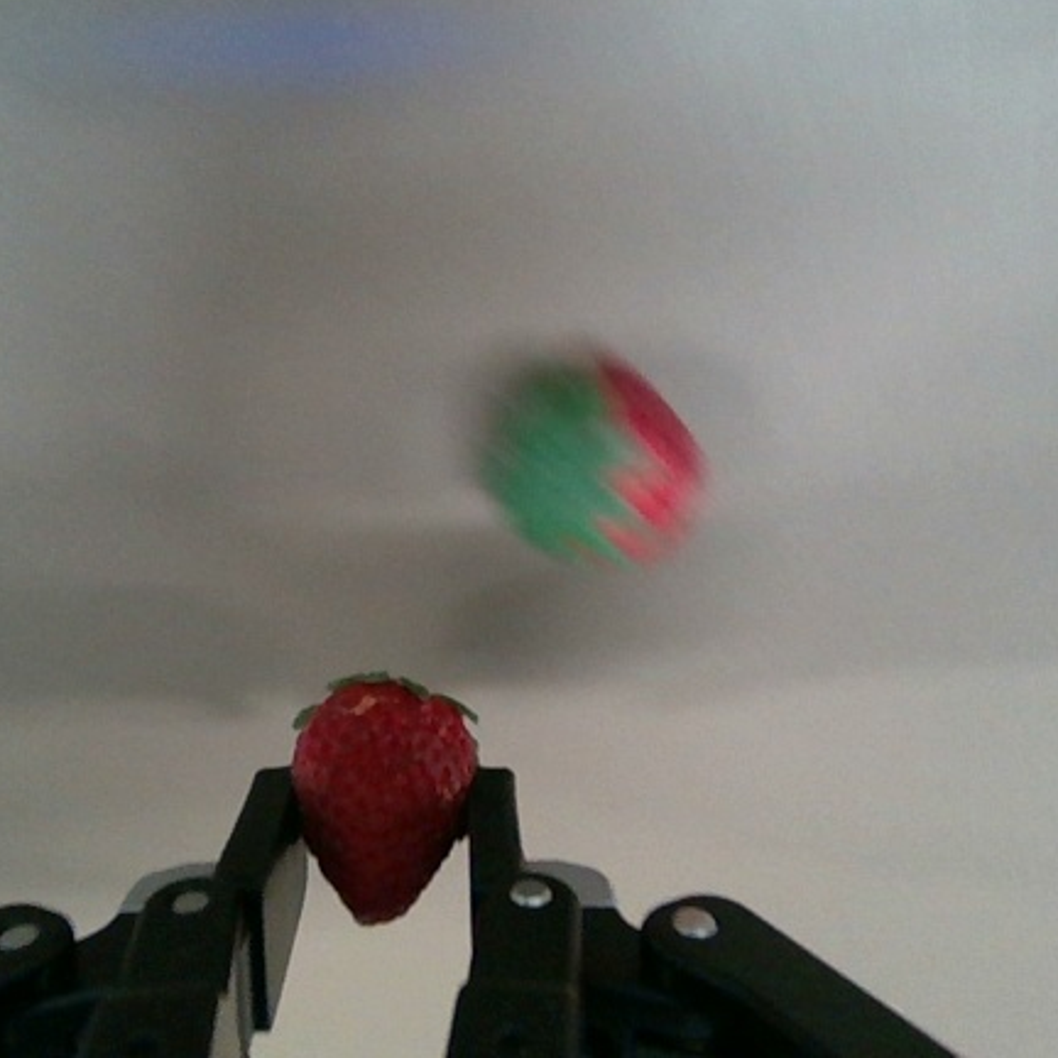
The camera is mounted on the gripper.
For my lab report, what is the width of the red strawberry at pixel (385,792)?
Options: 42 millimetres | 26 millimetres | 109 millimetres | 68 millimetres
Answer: 26 millimetres
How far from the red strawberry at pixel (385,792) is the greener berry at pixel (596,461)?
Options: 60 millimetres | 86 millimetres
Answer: 60 millimetres
